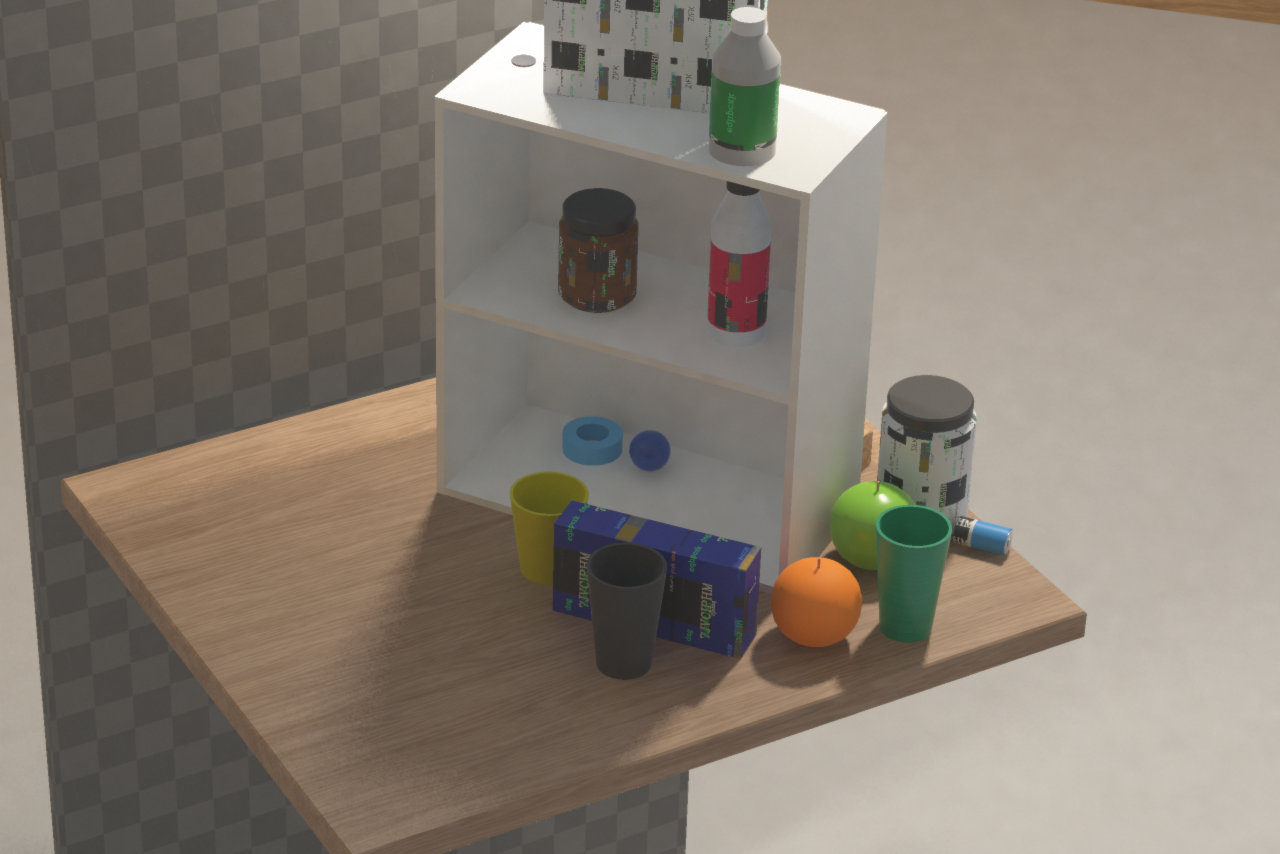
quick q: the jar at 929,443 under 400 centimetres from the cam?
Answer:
Yes
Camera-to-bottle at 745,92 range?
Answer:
301 centimetres
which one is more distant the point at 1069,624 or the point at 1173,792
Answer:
The point at 1173,792
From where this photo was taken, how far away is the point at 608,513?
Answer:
317 centimetres
